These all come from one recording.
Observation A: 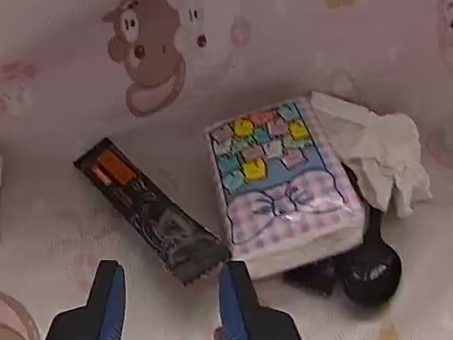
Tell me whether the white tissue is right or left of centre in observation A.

Right

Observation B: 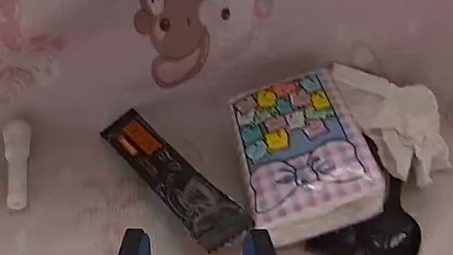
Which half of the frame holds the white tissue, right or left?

Right

